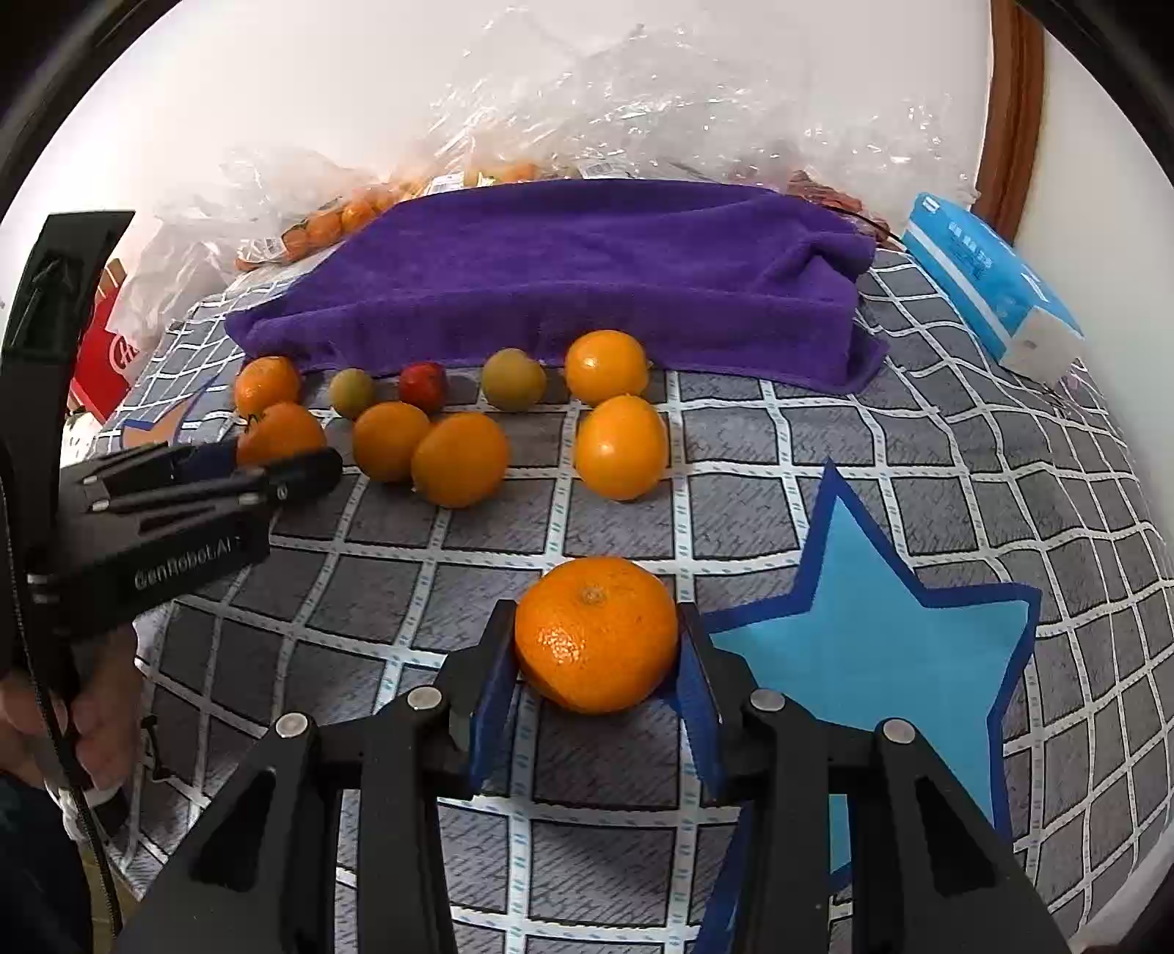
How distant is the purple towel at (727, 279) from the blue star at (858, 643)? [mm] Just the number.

203

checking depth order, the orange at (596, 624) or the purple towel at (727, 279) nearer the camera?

orange

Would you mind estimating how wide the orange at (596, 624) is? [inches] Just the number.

1.5

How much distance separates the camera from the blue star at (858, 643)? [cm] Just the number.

11.7

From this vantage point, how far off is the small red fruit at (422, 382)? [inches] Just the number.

7.2

